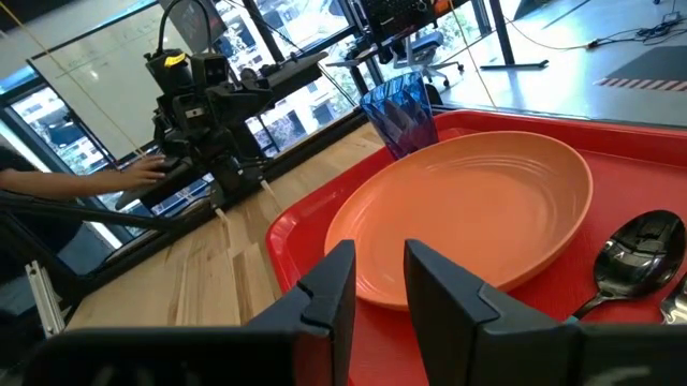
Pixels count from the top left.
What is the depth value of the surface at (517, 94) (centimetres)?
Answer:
I'd estimate 271.1 centimetres.
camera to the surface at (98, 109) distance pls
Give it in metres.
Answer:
2.735 metres from the camera.
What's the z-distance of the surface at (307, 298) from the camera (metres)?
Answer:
0.066 metres, roughly.
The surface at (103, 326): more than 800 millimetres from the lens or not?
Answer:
Nope.
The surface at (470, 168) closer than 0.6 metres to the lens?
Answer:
Yep.
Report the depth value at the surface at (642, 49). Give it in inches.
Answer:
The surface at (642, 49) sits about 94.3 inches away.
